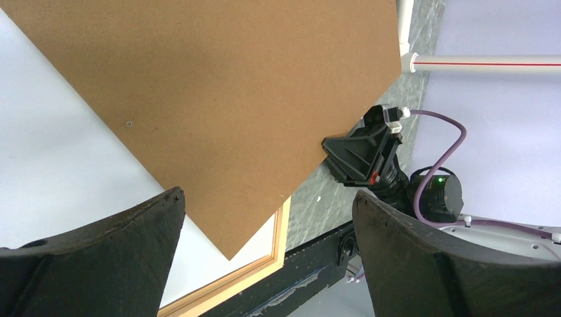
pixel (279,130)-the brown backing board at (219,79) closer to camera: brown backing board at (219,79)
which nearer pixel (253,51) or pixel (91,127): pixel (91,127)
3D dist the brown backing board at (219,79) to pixel (91,127) (inches): 4.3
pixel (129,266) z distance from camera (inches): 3.7
dist pixel (365,302) to pixel (279,130) (inches): 25.1
greater camera distance (pixel (432,209), pixel (175,301)): pixel (432,209)
range to pixel (365,302) (inches): 29.6
estimated 3D distance, pixel (253,51) to pixel (432,209) (inches): 12.7
